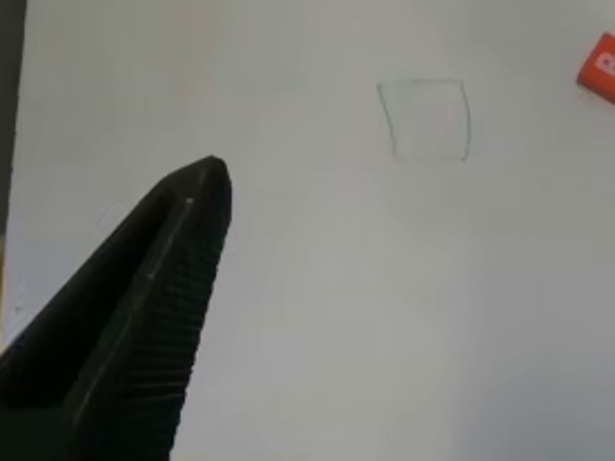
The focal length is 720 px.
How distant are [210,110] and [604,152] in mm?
232

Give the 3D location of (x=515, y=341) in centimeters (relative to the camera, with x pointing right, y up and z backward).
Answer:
(11.2, -6.0, -37.7)

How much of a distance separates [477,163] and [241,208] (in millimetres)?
137

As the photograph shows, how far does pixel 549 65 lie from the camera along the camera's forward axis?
1.328 ft

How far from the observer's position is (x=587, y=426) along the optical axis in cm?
36.0

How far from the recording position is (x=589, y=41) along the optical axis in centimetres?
40.3

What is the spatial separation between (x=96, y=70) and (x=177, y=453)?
0.230 m

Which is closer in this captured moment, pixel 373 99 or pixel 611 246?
pixel 611 246

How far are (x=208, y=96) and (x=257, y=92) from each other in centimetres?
2.9

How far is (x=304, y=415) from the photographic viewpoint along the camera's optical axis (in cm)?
39.1

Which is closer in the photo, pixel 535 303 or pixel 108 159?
pixel 535 303

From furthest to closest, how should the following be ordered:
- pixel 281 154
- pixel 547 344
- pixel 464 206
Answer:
1. pixel 281 154
2. pixel 464 206
3. pixel 547 344

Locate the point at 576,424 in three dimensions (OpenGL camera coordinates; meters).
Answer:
(0.140, -0.102, -0.362)

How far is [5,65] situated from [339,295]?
30.5 cm

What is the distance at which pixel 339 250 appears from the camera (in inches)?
16.02

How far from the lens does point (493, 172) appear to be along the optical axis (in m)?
0.398

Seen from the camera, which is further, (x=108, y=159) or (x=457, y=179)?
(x=108, y=159)

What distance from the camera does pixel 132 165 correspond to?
17.41 inches

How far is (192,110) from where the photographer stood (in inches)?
17.42

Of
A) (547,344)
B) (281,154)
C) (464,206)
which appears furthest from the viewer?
(281,154)

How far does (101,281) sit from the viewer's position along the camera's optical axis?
0.326 feet

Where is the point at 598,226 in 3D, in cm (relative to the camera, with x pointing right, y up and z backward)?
(16.1, 0.2, -38.0)

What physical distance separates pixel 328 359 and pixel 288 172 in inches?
4.29
